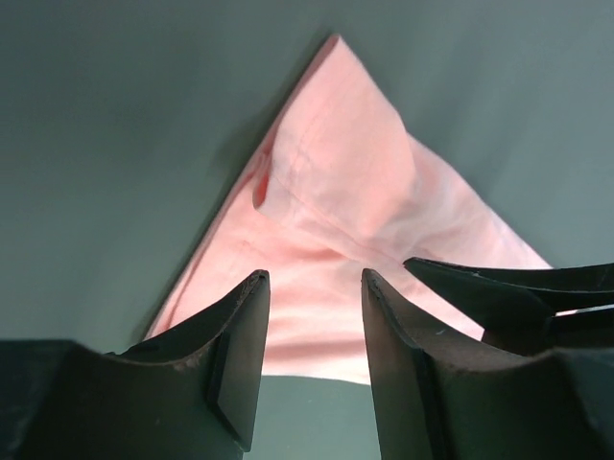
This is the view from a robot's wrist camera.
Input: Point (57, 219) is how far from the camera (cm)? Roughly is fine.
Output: The camera is 16 cm from point (57, 219).
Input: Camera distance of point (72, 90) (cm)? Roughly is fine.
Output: I'd say 15 cm.
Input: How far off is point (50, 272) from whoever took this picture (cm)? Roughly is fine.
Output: Looks like 17 cm.
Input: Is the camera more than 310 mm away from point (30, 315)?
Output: Nope.
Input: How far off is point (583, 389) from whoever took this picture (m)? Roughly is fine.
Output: The depth is 0.03 m.
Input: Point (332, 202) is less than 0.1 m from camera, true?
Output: Nope.
